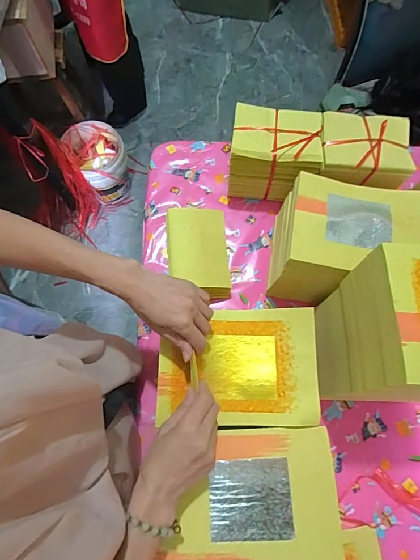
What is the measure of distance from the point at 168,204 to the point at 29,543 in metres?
0.580

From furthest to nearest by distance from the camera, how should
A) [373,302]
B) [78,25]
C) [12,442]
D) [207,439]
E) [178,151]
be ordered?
[78,25] → [178,151] → [373,302] → [207,439] → [12,442]

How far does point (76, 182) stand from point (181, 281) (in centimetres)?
107.6

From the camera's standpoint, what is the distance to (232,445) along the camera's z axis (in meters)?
0.449

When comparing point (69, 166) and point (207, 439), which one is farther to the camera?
point (69, 166)

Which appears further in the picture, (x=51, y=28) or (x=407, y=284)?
(x=51, y=28)

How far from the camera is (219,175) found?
70.4cm

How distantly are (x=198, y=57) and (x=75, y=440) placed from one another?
192.5 centimetres

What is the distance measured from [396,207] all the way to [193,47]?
166.7cm

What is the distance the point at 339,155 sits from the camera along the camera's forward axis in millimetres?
578

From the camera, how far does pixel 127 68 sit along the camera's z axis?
1.478 meters

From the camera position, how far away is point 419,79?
1012 millimetres

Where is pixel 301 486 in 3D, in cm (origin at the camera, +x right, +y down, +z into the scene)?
(11.9, 26.8, 43.2)

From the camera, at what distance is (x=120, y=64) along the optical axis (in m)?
1.478

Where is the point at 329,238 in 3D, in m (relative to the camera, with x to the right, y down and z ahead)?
(0.190, -0.067, 0.518)

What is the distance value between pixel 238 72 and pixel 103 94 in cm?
69.6

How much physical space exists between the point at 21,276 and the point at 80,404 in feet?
4.305

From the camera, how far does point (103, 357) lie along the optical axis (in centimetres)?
49.1

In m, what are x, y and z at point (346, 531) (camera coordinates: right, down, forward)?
(0.221, 0.408, 0.540)

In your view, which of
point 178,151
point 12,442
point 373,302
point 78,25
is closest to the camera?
point 12,442

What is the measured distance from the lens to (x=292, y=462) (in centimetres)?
44.1

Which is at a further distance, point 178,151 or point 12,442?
point 178,151

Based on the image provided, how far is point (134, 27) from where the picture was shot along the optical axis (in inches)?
70.74
